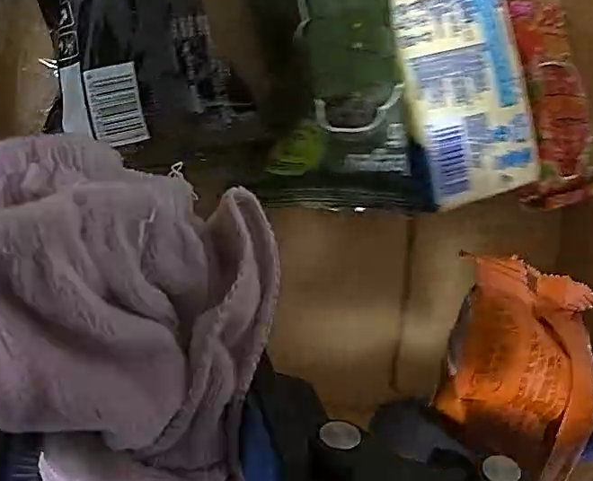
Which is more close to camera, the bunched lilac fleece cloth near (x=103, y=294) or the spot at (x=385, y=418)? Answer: the bunched lilac fleece cloth near (x=103, y=294)
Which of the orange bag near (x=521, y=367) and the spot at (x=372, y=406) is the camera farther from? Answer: the spot at (x=372, y=406)
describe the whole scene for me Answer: Several packaged items lie along the top of what looks like a brown cardboard surface, including dark packets and a pale one with blue print. A crumpled lilac cloth fills the left side and a crinkled orange packet sits at the lower right. Dark gripper parts with round silver discs show at the bottom edge.
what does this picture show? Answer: A wrist camera view of a bunched lilac cloth and several colorful packets on a brown cardboard-like surface.
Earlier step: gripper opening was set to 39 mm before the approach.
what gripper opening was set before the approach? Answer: 39 mm
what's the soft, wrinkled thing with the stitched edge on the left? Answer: It's a bunched-up lilac cloth.
